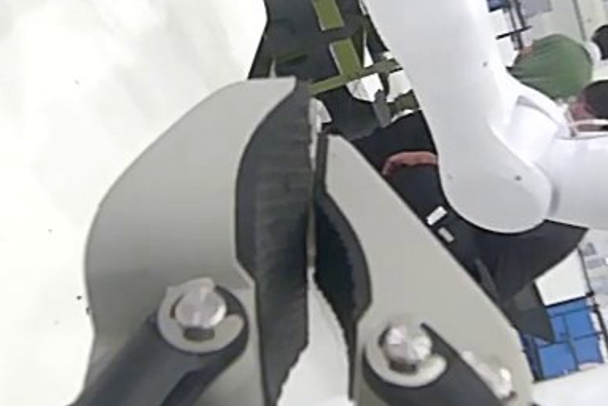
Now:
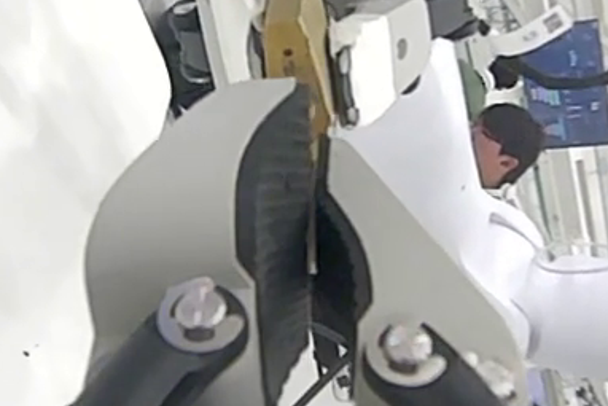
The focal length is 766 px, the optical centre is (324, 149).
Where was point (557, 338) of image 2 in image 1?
[572, 193]
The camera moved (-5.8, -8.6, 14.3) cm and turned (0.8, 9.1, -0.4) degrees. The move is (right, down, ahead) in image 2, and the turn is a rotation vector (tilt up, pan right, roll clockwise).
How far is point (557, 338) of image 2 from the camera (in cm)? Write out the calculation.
In image 1: (572, 193)
Lens distortion: small
Corrected for the turn = (572, 193) rotated by (-0.8, -9.1, 0.4) degrees = (443, 203)
Parallax in y = 203 − 338 = -135 px
Pixels from centre = 203 − 149 = 54 px
Depth = (focal length × move down − pixels from centre × move ahead) / parallax = (766 × (-8.6) − 54 × 14.3) / (-135) = (-6587.6 − 772.2) / (-135) = -7359.8 / (-135) = 54.5 cm
